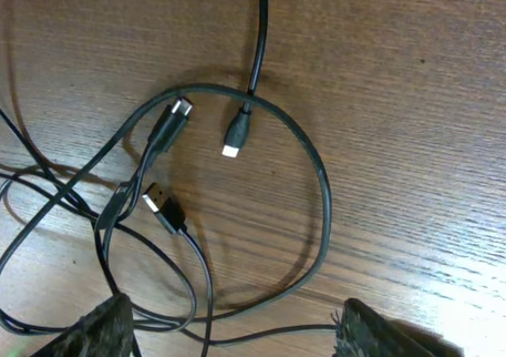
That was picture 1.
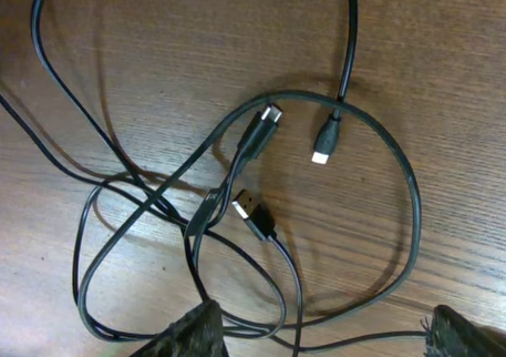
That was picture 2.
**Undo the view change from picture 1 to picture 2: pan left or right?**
right

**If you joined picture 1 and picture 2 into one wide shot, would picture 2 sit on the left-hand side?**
yes

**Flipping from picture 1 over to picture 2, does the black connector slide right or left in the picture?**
right

